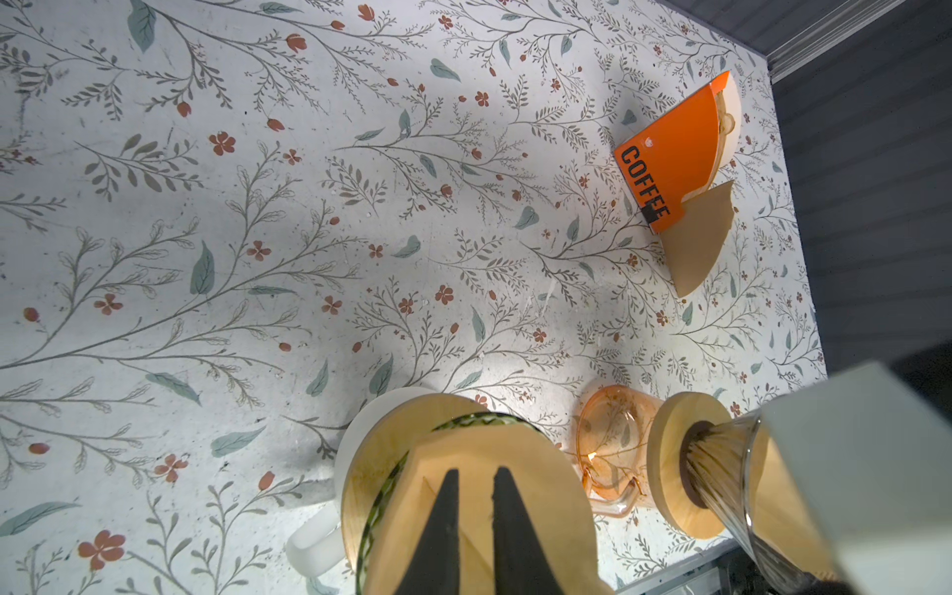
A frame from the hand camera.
1. In the end effector's frame, what displacement reaches the mug located at [314, 546]? Measure in centimetres.
Left by 8.7 cm, down by 10.6 cm and forward by 4.5 cm
2. How far is the fingertip position from the carafe located at [608, 443]? Measure in centimetres.
Around 29.4 cm
